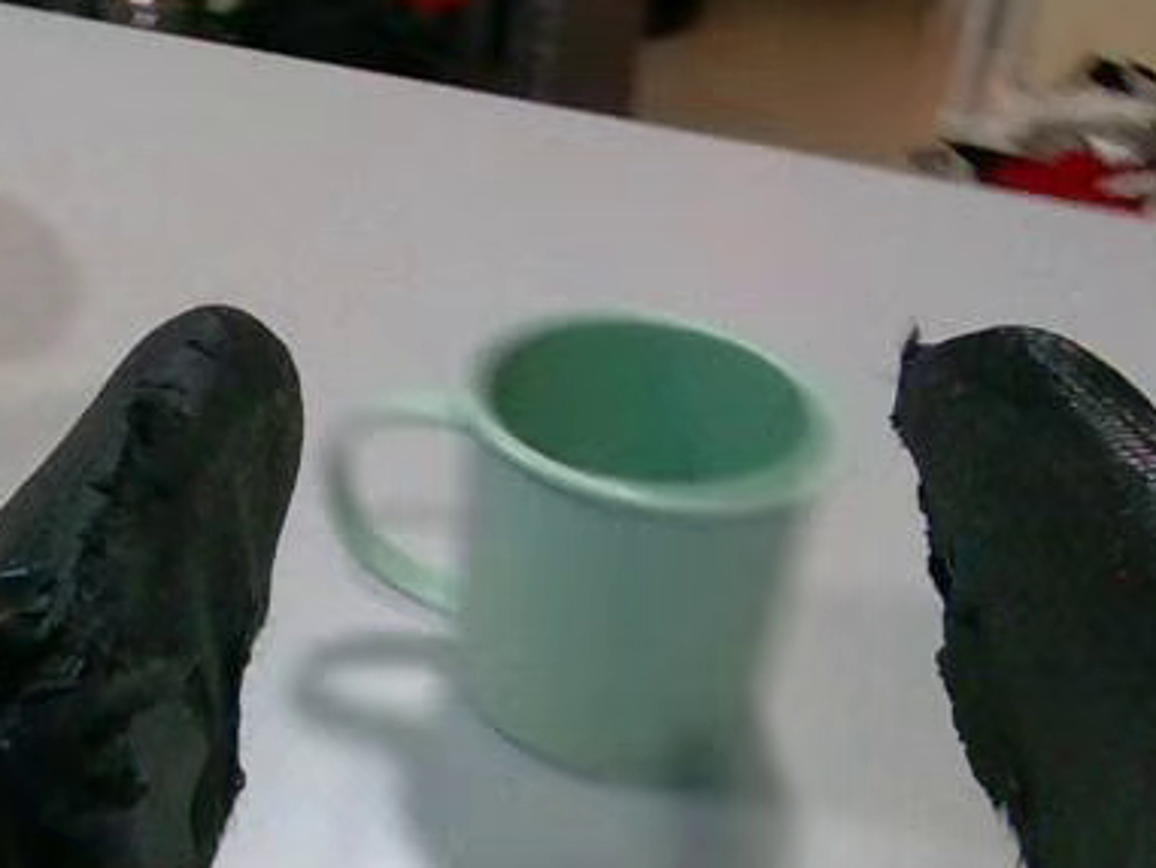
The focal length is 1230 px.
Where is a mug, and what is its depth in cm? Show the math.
Position in the image: (650, 456)
Edge pixels: (495, 724), (624, 316)
Span in pixels = sqrt((624 - 495)**2 + (724 - 316)**2) = 428 px
Real span ~ 9.7 cm
Depth = focal length * real span / span in pixels = 1230 * 9.7 / 428 = 27.9 cm
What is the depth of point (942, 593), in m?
0.095
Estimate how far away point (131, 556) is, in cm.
6.6
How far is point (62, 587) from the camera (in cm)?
6.2
